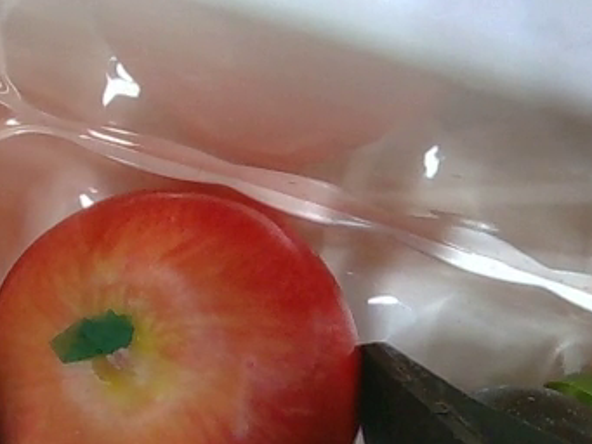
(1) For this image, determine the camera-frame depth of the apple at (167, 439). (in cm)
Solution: 10.7 centimetres.
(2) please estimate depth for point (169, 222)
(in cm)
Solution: 12.2 centimetres.
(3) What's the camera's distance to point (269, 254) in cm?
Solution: 12.5 centimetres.
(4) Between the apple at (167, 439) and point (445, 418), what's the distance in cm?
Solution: 4.4 centimetres.
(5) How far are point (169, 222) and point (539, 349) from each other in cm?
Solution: 10.6 centimetres.
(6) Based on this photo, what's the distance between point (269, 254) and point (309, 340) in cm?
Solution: 1.7 centimetres.
